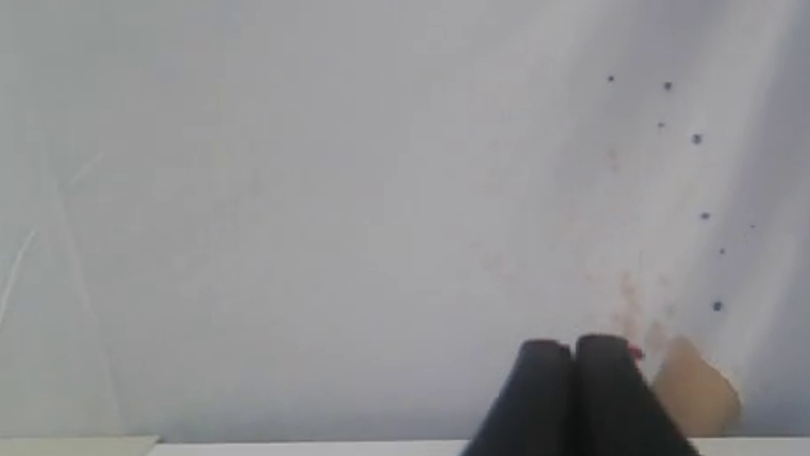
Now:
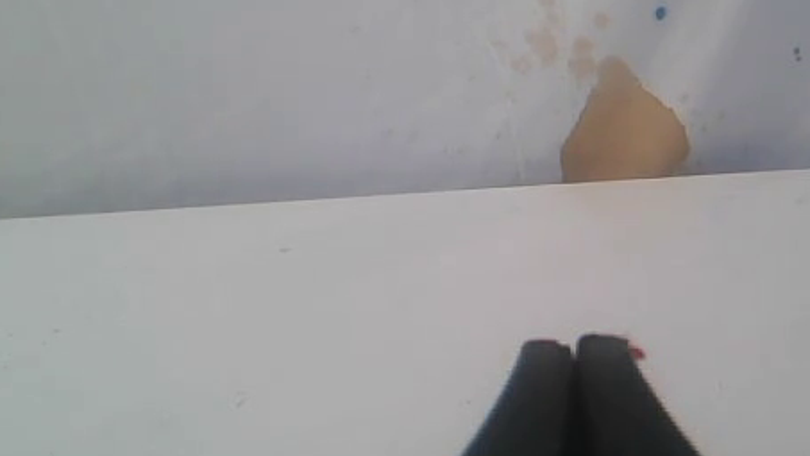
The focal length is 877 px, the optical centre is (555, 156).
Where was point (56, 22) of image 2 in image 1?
[259, 300]
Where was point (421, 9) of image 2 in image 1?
[532, 297]
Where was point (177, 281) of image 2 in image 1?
out of view
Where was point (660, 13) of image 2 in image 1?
[717, 306]
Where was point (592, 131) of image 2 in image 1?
[662, 390]
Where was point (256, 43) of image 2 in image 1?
[405, 318]
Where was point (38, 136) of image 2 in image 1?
[233, 381]
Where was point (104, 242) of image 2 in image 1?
out of view
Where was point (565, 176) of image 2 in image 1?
hidden
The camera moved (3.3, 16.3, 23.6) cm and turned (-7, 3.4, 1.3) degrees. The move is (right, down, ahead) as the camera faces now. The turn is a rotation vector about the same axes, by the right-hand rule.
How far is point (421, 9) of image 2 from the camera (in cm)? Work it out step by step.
In image 1: (532, 297)
Lens distortion: small
Without the rotation = (532, 297) rotated by (7, -3.4, -1.3) degrees = (482, 190)
Disparity in y = 190 - 9 = 181 px
Pixels from centre = 190 - 156 = 34 px
Depth = (focal length * move down - pixels from centre * move ahead) / disparity = (877 * 16.3 - 34 * 23.6) / 181 = (14295.1 - 802.4) / 181 = 13492.7 / 181 = 74.5 cm
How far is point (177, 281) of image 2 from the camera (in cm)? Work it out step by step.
In image 1: out of view, so can't triangulate
Estimated depth: about 65.4 cm
